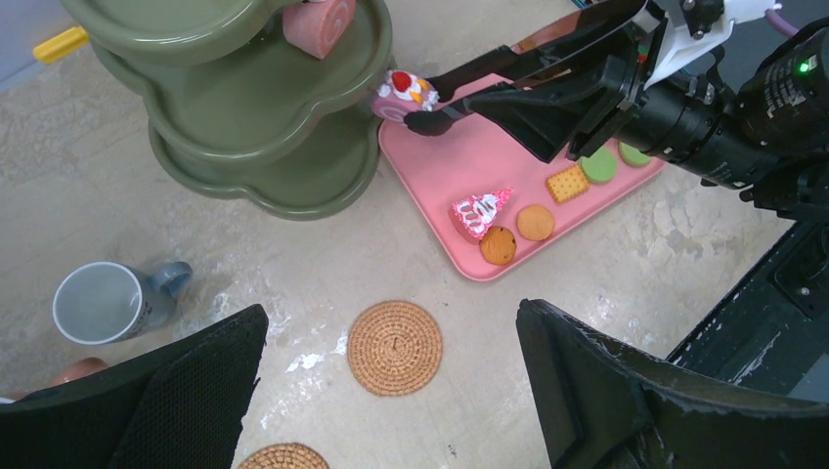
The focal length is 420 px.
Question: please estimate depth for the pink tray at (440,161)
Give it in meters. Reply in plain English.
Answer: The pink tray at (440,161) has a depth from the camera of 0.489 m.

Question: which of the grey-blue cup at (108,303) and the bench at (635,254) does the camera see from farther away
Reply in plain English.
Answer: For the grey-blue cup at (108,303) versus the bench at (635,254), the deeper object is the bench.

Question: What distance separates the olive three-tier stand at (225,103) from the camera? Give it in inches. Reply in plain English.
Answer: In camera coordinates, the olive three-tier stand at (225,103) has a depth of 13.6 in.

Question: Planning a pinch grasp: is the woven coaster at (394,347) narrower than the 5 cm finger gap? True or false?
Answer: False

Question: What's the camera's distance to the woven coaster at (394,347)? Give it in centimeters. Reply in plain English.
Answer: The camera sees the woven coaster at (394,347) at a depth of 44.3 cm.

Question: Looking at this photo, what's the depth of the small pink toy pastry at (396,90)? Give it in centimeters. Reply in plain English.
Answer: Along the camera's viewing axis, the small pink toy pastry at (396,90) is 37.0 cm out.

